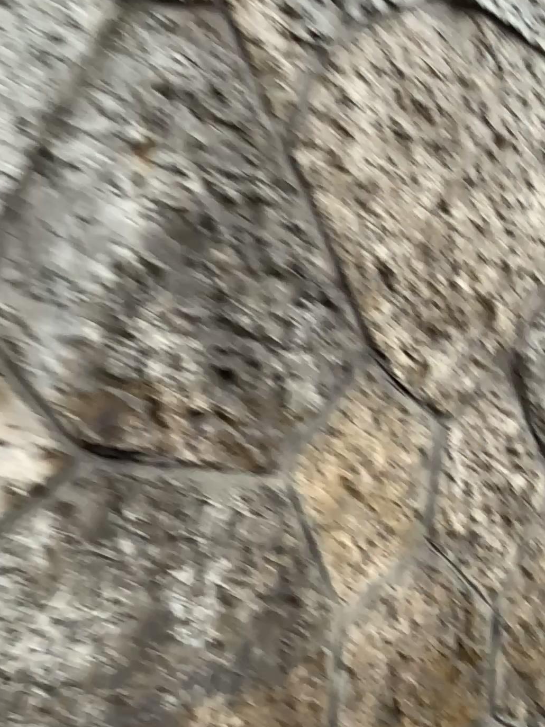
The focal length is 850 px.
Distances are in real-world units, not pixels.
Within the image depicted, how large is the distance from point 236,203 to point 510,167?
19.4 inches

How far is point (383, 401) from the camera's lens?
4.09 ft

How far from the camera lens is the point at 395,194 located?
1252 millimetres

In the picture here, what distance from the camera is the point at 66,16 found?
3.38 feet

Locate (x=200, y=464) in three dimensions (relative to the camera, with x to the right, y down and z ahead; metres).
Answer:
(-0.09, 0.13, 1.12)

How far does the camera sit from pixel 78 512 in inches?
41.3

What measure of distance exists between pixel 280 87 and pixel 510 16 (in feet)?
1.50

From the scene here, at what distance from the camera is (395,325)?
4.12 feet

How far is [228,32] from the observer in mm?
1122

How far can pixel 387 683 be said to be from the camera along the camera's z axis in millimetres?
1244

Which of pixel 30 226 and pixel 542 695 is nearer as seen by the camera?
pixel 30 226

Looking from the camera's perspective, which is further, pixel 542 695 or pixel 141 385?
pixel 542 695

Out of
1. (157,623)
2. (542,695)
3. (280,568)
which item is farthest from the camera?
(542,695)

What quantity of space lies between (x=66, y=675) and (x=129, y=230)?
1.80ft

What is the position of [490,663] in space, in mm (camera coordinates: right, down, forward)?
(341, 468, 1336)

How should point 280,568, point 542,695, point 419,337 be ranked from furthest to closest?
1. point 542,695
2. point 419,337
3. point 280,568

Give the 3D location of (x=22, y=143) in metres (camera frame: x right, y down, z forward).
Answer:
(-0.30, -0.26, 1.02)

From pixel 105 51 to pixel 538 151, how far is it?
724mm

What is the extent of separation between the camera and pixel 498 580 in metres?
1.34

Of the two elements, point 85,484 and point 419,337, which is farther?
point 419,337

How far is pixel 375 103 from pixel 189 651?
807mm

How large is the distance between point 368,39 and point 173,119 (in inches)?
13.3

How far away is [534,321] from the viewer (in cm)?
137
